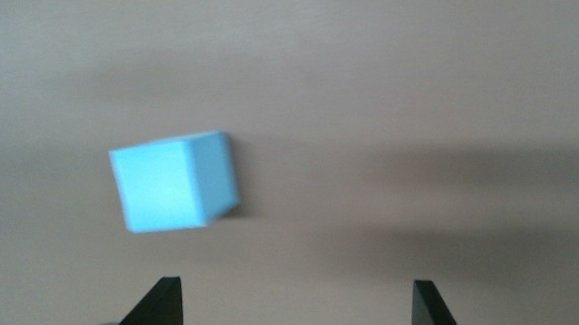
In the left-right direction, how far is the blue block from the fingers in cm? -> 8.8cm to the left
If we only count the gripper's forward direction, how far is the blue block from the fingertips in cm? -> 10.0cm
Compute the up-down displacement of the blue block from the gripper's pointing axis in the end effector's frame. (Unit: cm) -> 2.3cm up
